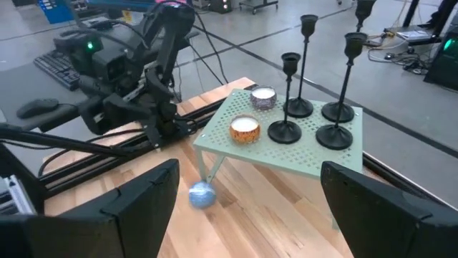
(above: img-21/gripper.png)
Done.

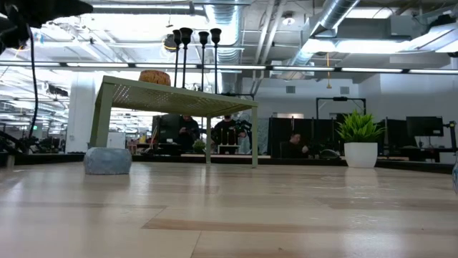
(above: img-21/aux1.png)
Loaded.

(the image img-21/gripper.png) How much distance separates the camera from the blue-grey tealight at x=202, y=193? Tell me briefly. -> Seen from the camera, the blue-grey tealight at x=202, y=193 lies at a depth of 20.8 inches.
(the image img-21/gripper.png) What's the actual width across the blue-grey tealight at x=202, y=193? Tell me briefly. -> To fit around the blue-grey tealight at x=202, y=193, the fingers should spread 2.4 inches.
